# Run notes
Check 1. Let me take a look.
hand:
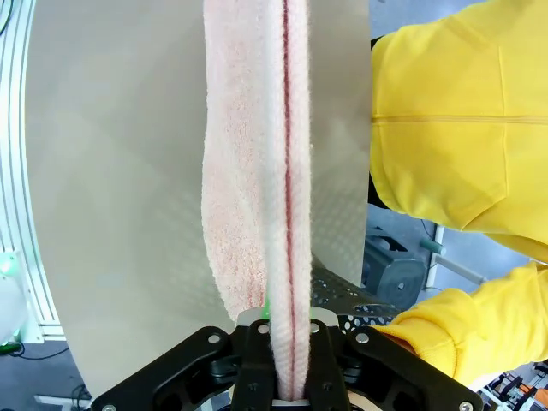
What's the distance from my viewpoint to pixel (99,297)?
18.2 inches from the camera.
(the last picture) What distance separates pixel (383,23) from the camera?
Depth: 54.7 inches.
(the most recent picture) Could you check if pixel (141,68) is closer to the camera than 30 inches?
Yes.
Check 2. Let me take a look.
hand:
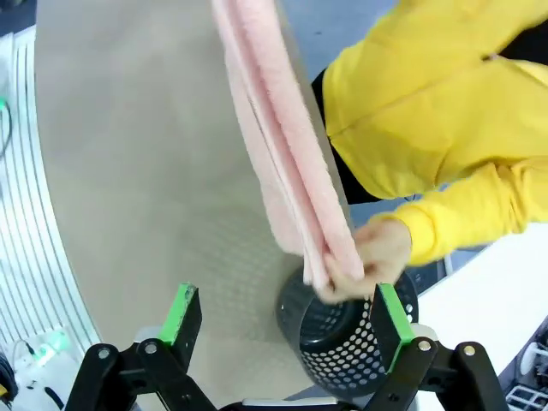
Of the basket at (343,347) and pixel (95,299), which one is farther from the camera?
The basket at (343,347) lies farther out.
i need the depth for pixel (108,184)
The depth is 21.2 inches.
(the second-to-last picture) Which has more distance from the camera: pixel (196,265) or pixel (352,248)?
Pixel (352,248) is the more distant one.
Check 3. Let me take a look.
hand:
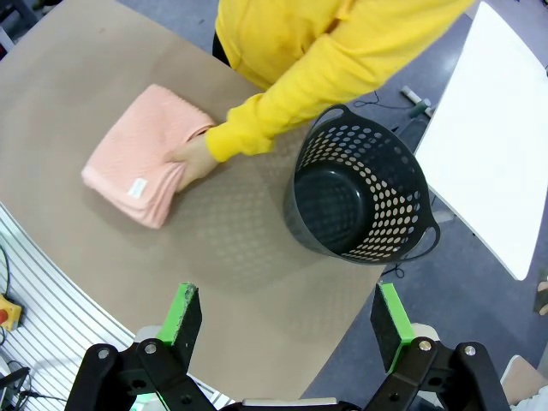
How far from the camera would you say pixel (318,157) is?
Looks like 24.7 inches.
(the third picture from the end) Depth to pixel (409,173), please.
Roughly 19.5 inches from the viewpoint.
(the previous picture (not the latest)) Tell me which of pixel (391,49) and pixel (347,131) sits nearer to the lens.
pixel (391,49)
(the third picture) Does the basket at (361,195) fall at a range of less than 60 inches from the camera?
Yes.
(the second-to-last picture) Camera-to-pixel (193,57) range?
I'd estimate 23.3 inches.
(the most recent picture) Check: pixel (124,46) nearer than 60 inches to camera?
Yes.
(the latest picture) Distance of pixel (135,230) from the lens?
That's 23.2 inches.
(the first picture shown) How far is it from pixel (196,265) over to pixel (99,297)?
That's roughly 7.3 inches.
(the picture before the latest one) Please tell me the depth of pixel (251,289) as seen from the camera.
Somewhere near 24.3 inches.
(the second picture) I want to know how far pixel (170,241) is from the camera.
Somewhere near 22.5 inches.
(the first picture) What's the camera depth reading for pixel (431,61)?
It's 15.4 inches away.
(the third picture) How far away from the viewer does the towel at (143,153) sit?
About 22.1 inches.
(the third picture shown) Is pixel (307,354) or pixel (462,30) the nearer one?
Should be pixel (307,354).
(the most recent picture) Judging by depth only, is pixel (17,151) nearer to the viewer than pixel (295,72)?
No.
